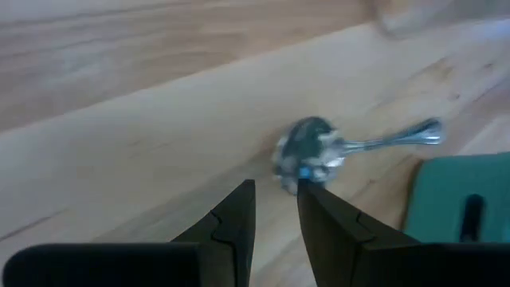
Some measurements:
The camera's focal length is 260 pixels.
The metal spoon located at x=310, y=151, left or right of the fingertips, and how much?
right by 14 mm

